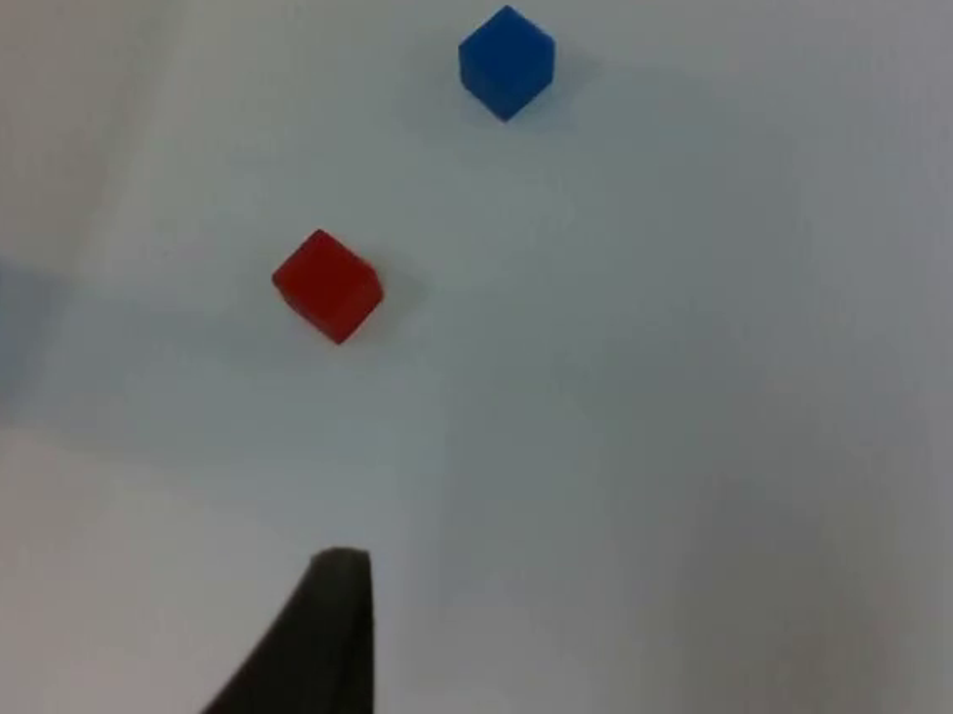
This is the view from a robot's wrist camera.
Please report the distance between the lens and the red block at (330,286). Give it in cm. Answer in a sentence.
The camera sees the red block at (330,286) at a depth of 38.8 centimeters.
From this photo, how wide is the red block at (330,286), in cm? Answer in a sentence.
To fit around the red block at (330,286), the fingers should spread 3.7 centimeters.
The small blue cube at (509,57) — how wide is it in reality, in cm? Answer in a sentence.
Measured across, the small blue cube at (509,57) comes to 3.8 centimeters.
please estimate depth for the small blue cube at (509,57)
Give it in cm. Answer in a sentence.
The camera is separated from the small blue cube at (509,57) by 42.0 centimeters.
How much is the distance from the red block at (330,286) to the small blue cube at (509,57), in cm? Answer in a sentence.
Measured in 3D, the distance from the red block at (330,286) to the small blue cube at (509,57) is 12.4 centimeters.
